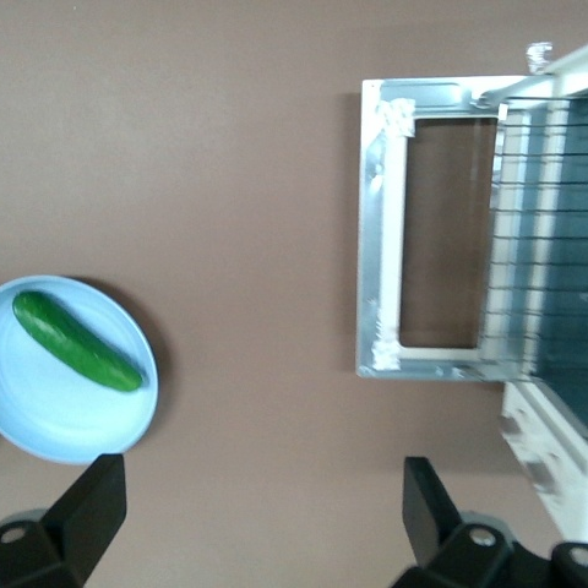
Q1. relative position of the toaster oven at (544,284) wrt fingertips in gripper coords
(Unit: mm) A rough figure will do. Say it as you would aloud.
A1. Right two hundred thirty-five millimetres, up twenty-six millimetres, forward two hundred ninety-three millimetres

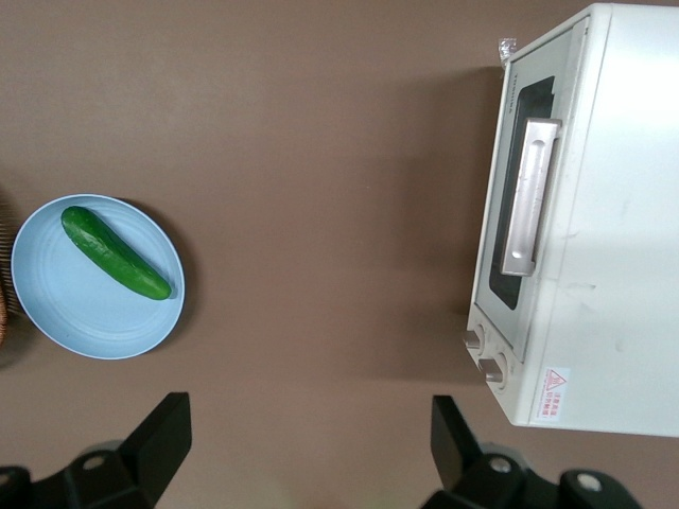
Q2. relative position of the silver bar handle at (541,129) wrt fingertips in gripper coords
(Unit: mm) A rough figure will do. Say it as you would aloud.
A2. Right one hundred sixty-nine millimetres, up one hundred thirty-two millimetres, forward one hundred ninety-four millimetres

